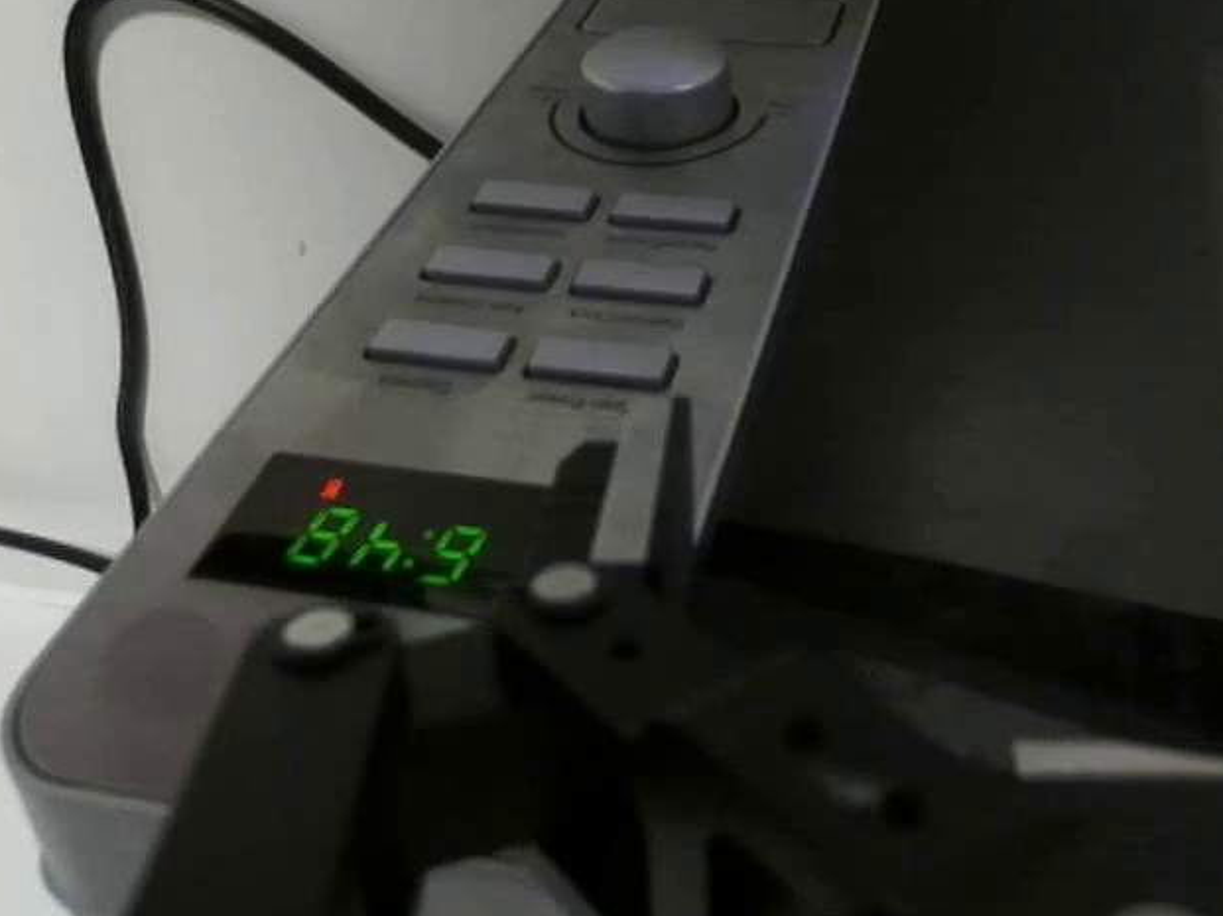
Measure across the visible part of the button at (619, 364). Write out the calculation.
Real size ≈ 2.3 cm
Endpoints: (532, 355), (674, 371)
Apparent size = sqrt((674 - 532)^2 + (371 - 355)^2) = 143 px
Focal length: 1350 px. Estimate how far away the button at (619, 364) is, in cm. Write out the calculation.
Distance = focal length * real size / apparent size = 1350 * 2.3 / 143 = 21.7 cm
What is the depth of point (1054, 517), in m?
0.185
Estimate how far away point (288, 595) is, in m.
0.176
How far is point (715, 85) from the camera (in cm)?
27.0
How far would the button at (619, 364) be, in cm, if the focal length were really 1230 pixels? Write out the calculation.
Distance = focal length * real size / apparent size = 1230 * 2.3 / 143 = 19.8 cm
